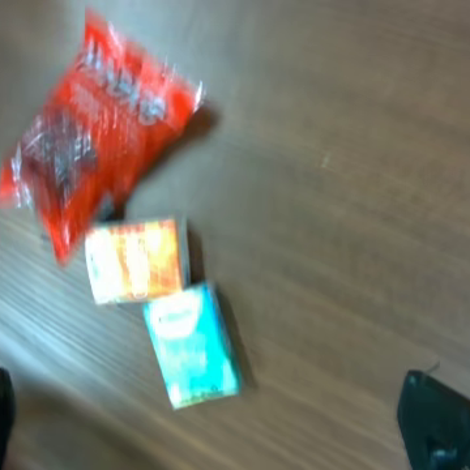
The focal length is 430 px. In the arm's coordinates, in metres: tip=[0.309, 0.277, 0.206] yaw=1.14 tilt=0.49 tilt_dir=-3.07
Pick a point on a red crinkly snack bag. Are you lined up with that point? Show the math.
Red crinkly snack bag: at (122, 105)
Where the gripper would land: (283, 282)
Error right in the picture: about -0.112 m
Error up in the picture: about 0.127 m
Picture right, in the arm's axes = (cos(yaw), sin(yaw)) = (cos(1.14), sin(1.14)) = (0.418, 0.909)
Picture up, in the arm's axes = (-sin(yaw), cos(yaw)) = (-0.909, 0.418)
Move = error right * picture right + error up * picture up = -0.112 * (0.418, 0.909) + 0.127 * (-0.909, 0.418) = (-0.162, -0.049) m
New position = tip + move = (0.309, 0.277) + (-0.162, -0.049) = (0.147, 0.228) m
Length of the move = sqrt((-0.162)^2 + (-0.049)^2) = 0.169 m
Lined up (within 0.02 m)? 0.169 >= 0.02, so no
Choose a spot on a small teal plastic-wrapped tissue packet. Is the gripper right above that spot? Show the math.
Small teal plastic-wrapped tissue packet: at (191, 344)
Where the gripper would land: (283, 282)
Error right in the picture: about -0.061 m
Error up in the picture: about -0.042 m
Picture right, in the arm's axes = (cos(yaw), sin(yaw)) = (cos(1.14), sin(1.14)) = (0.418, 0.909)
Picture up, in the arm's axes = (-sin(yaw), cos(yaw)) = (-0.909, 0.418)
Move = error right * picture right + error up * picture up = -0.061 * (0.418, 0.909) + (-0.042) * (-0.909, 0.418) = (0.013, -0.073) m
New position = tip + move = (0.309, 0.277) + (0.013, -0.073) = (0.322, 0.204) m
Length of the move = sqrt(0.013^2 + (-0.073)^2) = 0.074 m
Lined up (within 0.02 m)? 0.074 >= 0.02, so no
